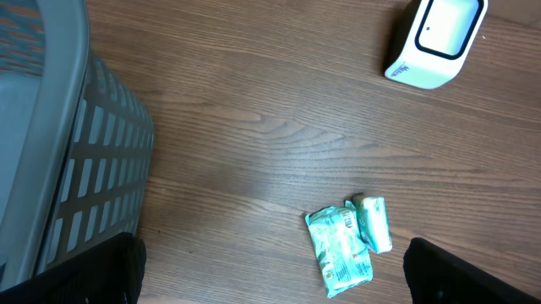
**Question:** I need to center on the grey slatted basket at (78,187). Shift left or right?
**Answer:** left

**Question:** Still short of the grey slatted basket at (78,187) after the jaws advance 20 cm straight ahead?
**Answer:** no

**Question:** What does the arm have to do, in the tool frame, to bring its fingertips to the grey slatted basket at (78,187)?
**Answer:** 12.5 cm to the left, 2.5 cm down, 7.7 cm forward

